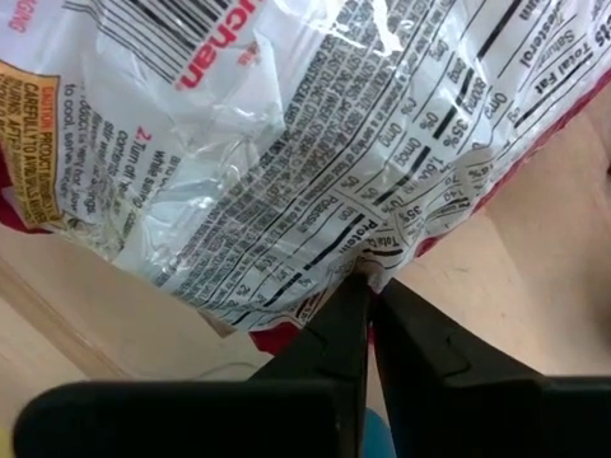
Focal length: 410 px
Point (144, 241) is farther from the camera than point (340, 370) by 0.9 inches.
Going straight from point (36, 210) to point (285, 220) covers 2.0 inches.
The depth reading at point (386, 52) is 2.6 inches.
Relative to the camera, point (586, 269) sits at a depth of 4.7 inches.
